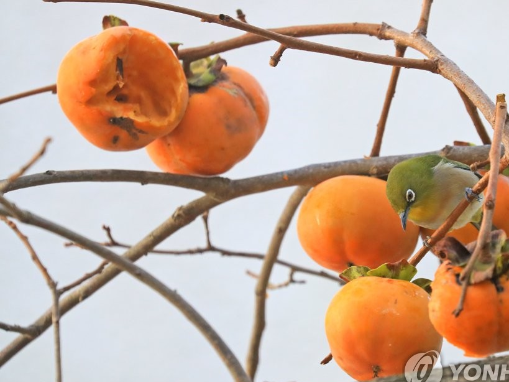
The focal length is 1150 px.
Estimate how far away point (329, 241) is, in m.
0.56
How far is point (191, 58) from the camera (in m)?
0.61
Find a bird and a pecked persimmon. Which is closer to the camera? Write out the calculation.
Bird: pixel (432, 191), depth: about 65.4 cm
Pecked persimmon: pixel (122, 88), depth: about 57.2 cm
Comparison: 57.2 < 65.4
Closer: pecked persimmon
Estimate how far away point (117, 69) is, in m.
0.56
